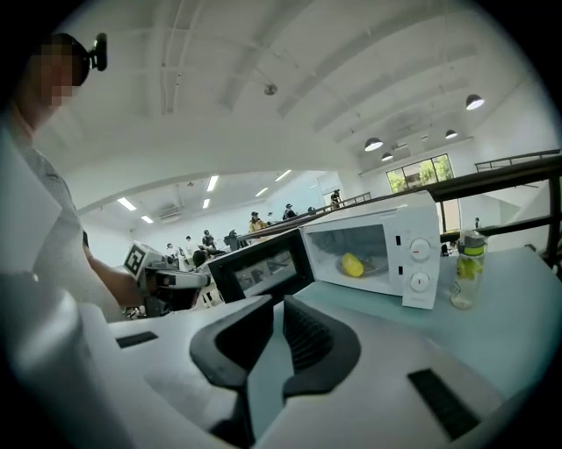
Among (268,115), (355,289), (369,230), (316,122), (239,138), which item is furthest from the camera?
(316,122)

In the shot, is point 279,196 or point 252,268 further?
point 279,196

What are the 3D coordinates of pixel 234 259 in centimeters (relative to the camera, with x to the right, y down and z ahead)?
(-14.3, 10.1, 39.8)

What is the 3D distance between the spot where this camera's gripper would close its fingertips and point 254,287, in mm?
362

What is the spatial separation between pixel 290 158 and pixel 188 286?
3059mm

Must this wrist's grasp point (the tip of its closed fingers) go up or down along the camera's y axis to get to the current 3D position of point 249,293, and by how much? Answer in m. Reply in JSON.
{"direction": "down", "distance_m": 0.171}

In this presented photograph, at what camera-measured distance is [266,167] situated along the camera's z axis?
2.39m

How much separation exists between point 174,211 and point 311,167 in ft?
17.11

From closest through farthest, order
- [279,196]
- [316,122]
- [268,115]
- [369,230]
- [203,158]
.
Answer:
[369,230]
[203,158]
[268,115]
[316,122]
[279,196]

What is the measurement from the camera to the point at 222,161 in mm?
1926

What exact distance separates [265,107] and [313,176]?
3270 millimetres

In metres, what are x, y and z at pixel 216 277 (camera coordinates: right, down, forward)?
(-0.195, 0.154, 0.368)

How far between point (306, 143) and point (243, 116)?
1734mm

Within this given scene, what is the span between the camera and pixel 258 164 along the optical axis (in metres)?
2.30

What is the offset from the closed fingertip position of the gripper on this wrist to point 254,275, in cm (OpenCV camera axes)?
(-8.1, 11.1, 32.1)

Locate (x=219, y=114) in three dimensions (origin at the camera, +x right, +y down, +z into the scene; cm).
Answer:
(-112.2, -206.5, 186.9)

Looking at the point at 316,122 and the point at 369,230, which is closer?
the point at 369,230

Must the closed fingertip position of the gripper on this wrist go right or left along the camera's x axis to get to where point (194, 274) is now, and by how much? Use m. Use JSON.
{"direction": "left", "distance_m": 0.156}

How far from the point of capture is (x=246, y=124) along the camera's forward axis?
7.195ft

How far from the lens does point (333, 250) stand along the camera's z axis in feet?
1.98

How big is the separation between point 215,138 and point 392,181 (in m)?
6.43

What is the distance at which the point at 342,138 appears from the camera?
11.930ft

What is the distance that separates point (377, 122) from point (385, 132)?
675mm

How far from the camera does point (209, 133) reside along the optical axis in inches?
70.50

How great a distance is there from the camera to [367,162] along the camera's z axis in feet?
15.64

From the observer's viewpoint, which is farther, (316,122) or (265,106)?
(316,122)

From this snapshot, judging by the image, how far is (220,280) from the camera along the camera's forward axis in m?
0.37
